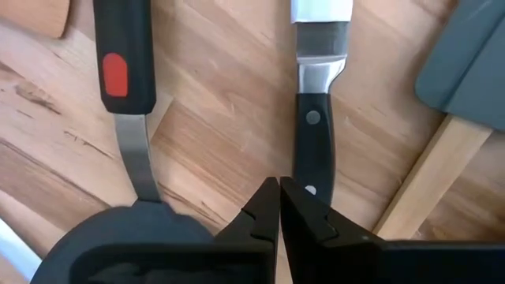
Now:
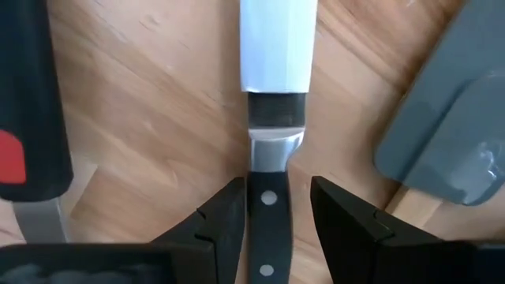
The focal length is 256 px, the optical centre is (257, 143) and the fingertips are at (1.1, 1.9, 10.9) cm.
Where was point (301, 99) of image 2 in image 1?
[343, 29]
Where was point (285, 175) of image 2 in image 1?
[328, 97]
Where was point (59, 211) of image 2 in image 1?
[145, 131]
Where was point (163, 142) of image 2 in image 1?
[225, 77]
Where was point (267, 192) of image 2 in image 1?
[311, 112]
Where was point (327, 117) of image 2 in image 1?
[370, 51]
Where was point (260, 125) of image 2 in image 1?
[307, 53]
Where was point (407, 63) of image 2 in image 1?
out of view
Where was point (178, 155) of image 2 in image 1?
[236, 89]
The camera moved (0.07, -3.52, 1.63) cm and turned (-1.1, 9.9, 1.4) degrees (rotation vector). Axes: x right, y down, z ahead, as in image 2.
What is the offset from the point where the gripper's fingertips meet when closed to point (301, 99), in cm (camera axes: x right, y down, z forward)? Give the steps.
Same point in image 1: (343, 29)
Lens distortion: small
Corrected for the turn = (343, 29) rotated by (1.1, -9.9, -1.4) degrees = (294, 26)
Disparity in y = 26 − 99 = -73 px
Pixels from centre = 26 − 143 = -117 px
Depth = (focal length × move down − pixels from centre × move ahead) / disparity = (256 × (-3.52) − (-117) × 1.63) / (-73) = (-901.12 − (-190.71)) / (-73) = -710.41 / (-73) = 9.7 cm
Right of the camera = (x − centre x) × depth / focal length = (301 − 257) × 9.7 / 256 = 1.7 cm
Down from the camera = (y − centre y) × depth / focal length = (99 − 143) × 9.7 / 256 = -1.7 cm
Offset = (right, down, depth) − fingertips = (1.7, -1.7, 9.7) − (1.1, 1.9, 10.9) = (0.6, -3.6, -1.2) cm
If I closed now, would that point be between the fingertips? no
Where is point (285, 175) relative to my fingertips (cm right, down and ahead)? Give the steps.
Same point in image 1: (328, 97)
Lens distortion: small
Corrected for the turn = (328, 97) rotated by (1.1, -9.9, -1.4) degrees = (281, 92)
Disparity in y = 92 − 175 = -83 px
Pixels from centre = 92 − 143 = -51 px
Depth = (focal length × move down − pixels from centre × move ahead) / disparity = (256 × (-3.52) − (-51) × 1.63) / (-83) = (-901.12 − (-83.13)) / (-83) = -817.99 / (-83) = 9.9 cm
Right of the camera = (x − centre x) × depth / focal length = (285 − 257) × 9.9 / 256 = 1.1 cm
Down from the camera = (y − centre y) × depth / focal length = (175 − 143) × 9.9 / 256 = 1.2 cm
Offset = (right, down, depth) − fingertips = (1.1, 1.2, 9.9) − (1.1, 1.9, 10.9) = (0.0, -0.7, -1.0) cm
If I closed now, would that point be between the fingertips? yes
